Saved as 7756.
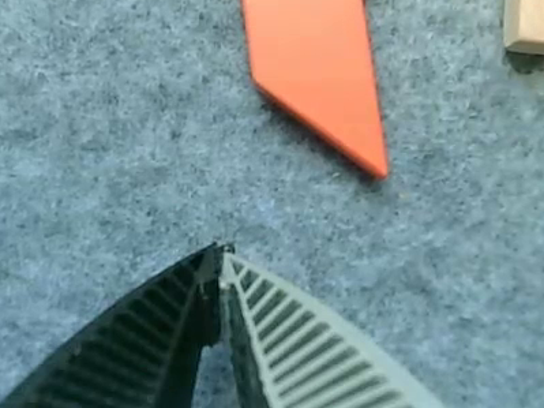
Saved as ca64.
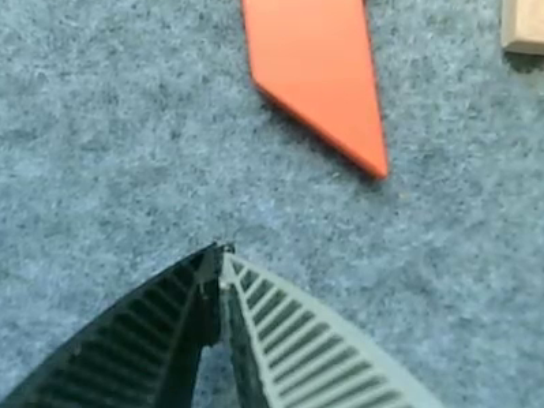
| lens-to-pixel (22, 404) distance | 8 centimeters |
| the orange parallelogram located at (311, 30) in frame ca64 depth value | 13 centimeters |
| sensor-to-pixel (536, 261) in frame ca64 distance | 14 centimeters |
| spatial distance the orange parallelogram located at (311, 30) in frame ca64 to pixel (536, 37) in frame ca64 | 5 centimeters |
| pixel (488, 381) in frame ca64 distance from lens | 14 centimeters |
